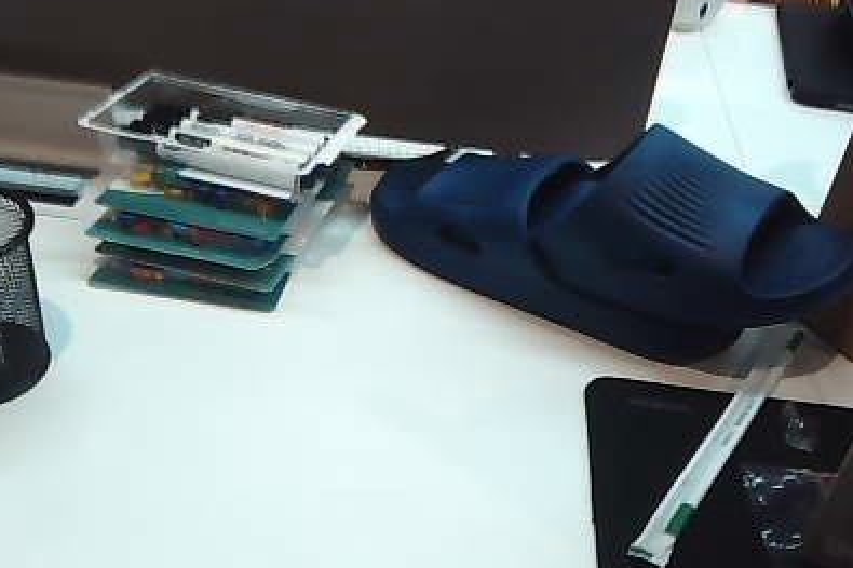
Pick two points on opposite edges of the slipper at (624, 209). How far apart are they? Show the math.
True span ≈ 13.6 cm
Opposite edges: (577, 331), (657, 125)
Apparent span = √((657 - 577)² + (331 - 125)²) = 221 px
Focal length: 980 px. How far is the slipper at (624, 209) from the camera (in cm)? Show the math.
Depth = focal length · true span / apparent span = 980 · 13.6 / 221 = 60.3 cm
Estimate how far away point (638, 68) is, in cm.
73.9
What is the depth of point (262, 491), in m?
0.52
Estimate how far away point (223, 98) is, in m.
0.71
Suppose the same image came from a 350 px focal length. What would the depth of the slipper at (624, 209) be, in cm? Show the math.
Depth = focal length · true span / apparent span = 350 · 13.6 / 221 = 21.5 cm
